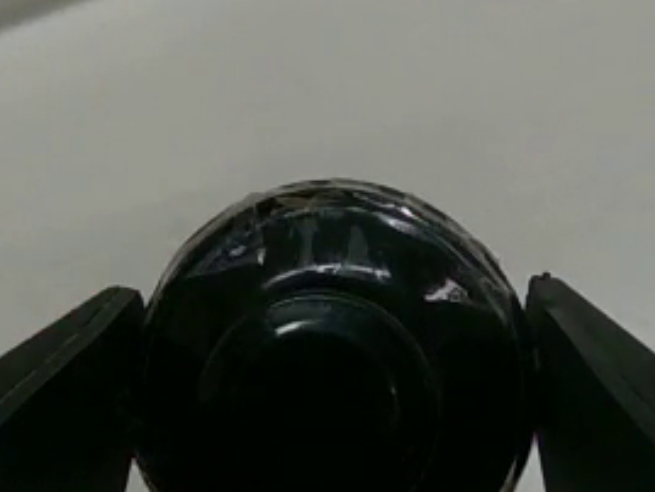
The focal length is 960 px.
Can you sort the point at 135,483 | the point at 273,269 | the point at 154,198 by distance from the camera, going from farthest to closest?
the point at 154,198 → the point at 135,483 → the point at 273,269

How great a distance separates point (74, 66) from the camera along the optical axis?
20.66 inches

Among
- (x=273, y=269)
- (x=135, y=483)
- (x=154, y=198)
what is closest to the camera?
(x=273, y=269)

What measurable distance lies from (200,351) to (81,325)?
0.016 m

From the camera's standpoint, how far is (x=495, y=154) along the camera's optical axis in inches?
17.01

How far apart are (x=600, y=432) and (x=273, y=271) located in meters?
0.047

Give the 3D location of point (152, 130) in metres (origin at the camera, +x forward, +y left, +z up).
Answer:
(0.491, 0.089, 0.060)

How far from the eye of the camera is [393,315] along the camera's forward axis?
4.91 inches

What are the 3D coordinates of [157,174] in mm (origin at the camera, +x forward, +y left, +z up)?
(478, 84, 36)

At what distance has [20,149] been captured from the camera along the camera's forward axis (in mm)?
509

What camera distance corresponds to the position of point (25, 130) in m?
0.514

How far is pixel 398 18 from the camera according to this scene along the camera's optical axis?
48.1cm

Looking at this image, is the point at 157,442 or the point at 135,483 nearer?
the point at 157,442

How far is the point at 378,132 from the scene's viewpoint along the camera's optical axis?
45.4 cm

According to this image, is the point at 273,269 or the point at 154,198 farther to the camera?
the point at 154,198

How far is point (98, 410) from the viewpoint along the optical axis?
0.414 feet

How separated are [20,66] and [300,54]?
0.541 ft

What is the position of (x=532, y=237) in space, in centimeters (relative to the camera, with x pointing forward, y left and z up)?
(41.0, -8.8, 0.4)

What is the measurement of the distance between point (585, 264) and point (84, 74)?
0.943 feet

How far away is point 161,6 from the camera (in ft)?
1.729

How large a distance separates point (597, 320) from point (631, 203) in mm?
298
